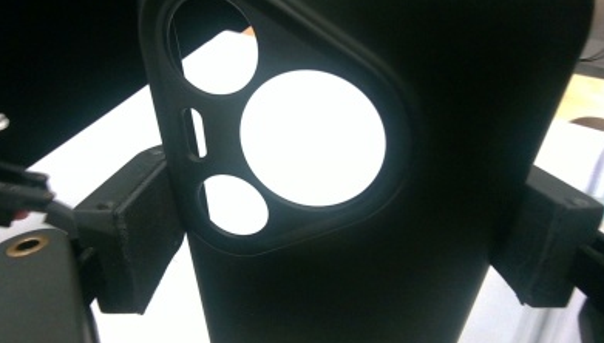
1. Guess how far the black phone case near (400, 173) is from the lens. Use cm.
It's roughly 7.3 cm from the lens.
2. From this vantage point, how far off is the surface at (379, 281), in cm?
Maybe 8.5 cm.
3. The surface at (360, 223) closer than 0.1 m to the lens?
Yes
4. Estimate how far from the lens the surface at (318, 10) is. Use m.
That's 0.060 m.
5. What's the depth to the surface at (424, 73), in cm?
It's about 6.3 cm away.
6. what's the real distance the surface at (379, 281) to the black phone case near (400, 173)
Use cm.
3.0 cm
